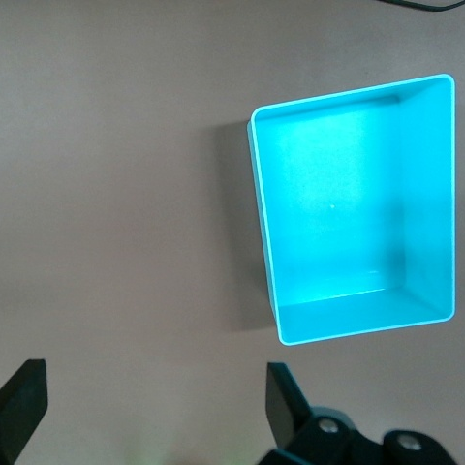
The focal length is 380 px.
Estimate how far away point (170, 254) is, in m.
0.587
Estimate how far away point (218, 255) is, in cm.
58.7
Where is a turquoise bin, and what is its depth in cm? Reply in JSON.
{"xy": [355, 165], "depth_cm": 55.3}
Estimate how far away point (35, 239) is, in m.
0.582
